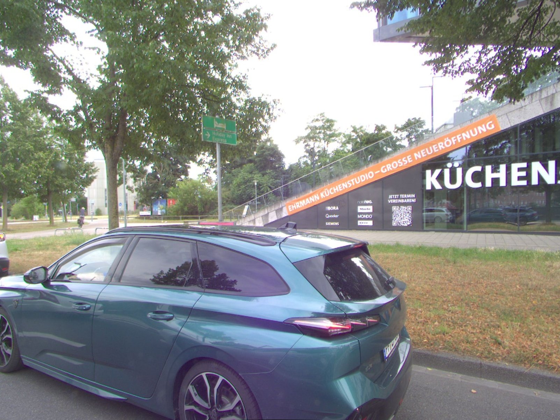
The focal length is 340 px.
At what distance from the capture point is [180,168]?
196 ft

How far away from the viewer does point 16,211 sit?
240ft

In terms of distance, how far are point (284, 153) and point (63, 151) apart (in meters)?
29.6

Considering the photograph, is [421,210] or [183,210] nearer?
[421,210]

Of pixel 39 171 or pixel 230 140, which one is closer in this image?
pixel 230 140

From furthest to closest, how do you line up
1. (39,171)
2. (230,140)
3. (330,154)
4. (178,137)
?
(330,154) → (39,171) → (178,137) → (230,140)

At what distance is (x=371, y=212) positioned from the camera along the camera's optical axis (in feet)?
62.2

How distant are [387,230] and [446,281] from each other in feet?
39.5

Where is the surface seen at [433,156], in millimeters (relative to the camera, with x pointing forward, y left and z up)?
(17165, -7599, 2517)

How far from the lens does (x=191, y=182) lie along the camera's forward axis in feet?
170

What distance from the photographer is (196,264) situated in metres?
3.75

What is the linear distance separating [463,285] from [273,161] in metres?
52.9

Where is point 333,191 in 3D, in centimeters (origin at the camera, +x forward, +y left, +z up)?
(2023, -315, 106)

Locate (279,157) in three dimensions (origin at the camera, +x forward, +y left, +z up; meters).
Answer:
(56.27, 0.05, 8.28)

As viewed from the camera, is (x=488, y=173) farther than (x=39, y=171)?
No

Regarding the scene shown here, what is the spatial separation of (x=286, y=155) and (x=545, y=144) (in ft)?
126

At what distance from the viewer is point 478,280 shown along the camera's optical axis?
22.2 feet

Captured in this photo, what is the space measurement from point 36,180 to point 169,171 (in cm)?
2920

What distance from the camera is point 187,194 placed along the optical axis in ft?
169

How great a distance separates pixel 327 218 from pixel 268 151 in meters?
35.7

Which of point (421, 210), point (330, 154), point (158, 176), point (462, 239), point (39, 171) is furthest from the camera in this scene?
point (158, 176)

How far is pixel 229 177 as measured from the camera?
58818 millimetres

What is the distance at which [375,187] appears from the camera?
61.9ft
